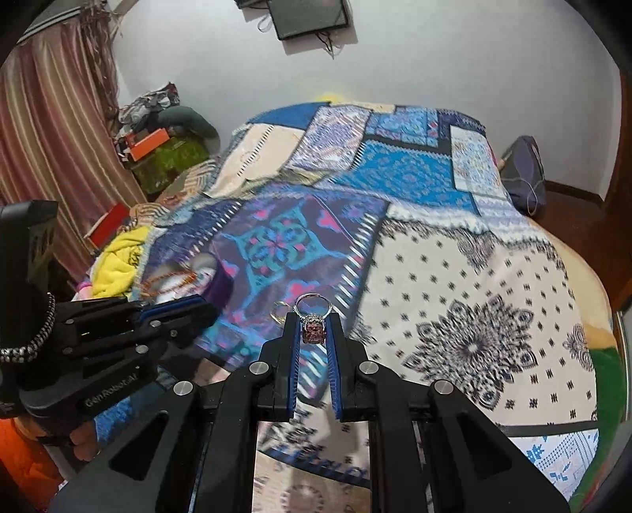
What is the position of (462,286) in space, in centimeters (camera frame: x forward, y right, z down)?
(19.3, 14.3, 2.4)

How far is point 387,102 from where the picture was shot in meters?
1.101

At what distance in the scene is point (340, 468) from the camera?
0.124 meters

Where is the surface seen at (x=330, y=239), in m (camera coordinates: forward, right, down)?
(0.253, 0.023, -0.022)

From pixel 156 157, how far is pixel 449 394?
1744mm

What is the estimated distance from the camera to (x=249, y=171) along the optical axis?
57.4 cm

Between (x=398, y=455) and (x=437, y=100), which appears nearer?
(x=398, y=455)

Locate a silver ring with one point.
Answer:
[313, 315]

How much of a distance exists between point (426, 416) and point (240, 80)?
171.9 cm

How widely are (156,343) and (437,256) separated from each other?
0.238 meters

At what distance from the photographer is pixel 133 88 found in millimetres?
1291

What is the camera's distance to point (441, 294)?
0.196 meters

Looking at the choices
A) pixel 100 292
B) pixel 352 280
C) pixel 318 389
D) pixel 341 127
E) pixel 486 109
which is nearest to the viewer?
pixel 318 389

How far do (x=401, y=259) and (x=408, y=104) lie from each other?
1.296 m

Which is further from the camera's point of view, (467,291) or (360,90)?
(360,90)

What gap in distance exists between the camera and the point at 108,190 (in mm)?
1313

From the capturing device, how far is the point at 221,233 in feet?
1.004

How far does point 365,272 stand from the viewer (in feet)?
0.741
